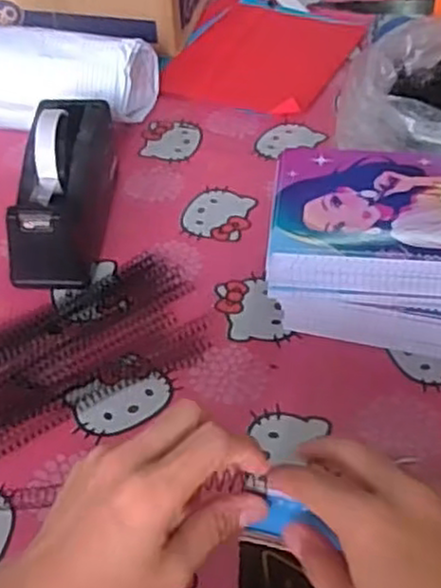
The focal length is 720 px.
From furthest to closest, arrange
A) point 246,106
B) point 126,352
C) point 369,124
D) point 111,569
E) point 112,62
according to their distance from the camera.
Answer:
point 246,106 > point 112,62 > point 369,124 > point 126,352 > point 111,569

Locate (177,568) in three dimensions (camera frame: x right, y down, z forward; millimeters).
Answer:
(-20, 129, 343)

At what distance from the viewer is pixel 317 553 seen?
0.350 m

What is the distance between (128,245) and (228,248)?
103 mm

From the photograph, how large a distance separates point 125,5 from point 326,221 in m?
0.549

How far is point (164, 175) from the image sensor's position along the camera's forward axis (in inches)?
32.84

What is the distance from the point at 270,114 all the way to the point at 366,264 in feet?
1.267

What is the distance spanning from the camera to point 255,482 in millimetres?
377

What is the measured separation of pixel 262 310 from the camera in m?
0.677

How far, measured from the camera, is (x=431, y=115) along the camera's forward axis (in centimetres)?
71.3

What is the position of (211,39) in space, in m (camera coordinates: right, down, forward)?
(-0.013, -0.371, 1.045)

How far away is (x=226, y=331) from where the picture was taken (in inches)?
26.02

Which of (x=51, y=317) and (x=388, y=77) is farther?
(x=388, y=77)

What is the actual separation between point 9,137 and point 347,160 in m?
0.464

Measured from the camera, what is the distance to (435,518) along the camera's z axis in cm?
31.5

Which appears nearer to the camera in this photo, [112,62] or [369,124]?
[369,124]

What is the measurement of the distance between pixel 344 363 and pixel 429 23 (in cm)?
43.8

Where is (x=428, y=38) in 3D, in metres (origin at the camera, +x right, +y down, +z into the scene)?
(0.235, -0.290, 0.817)

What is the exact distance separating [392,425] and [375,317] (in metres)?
0.091

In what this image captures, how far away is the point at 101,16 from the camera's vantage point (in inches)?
39.73

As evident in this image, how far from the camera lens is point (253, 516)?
1.226ft

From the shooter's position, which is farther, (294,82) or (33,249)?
(294,82)

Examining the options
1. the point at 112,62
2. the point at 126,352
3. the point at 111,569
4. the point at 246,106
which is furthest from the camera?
the point at 246,106
